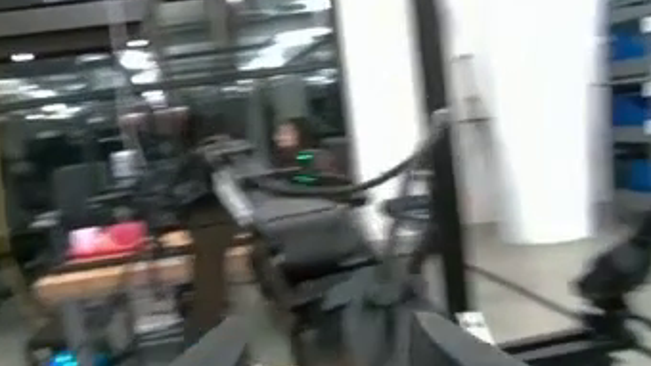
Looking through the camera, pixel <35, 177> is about 4.29 m away.
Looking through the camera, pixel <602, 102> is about 4.89 m away.
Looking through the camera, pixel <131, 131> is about 4.35 m away.
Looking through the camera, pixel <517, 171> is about 4.61 m away.
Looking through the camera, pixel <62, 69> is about 4.35 m away.
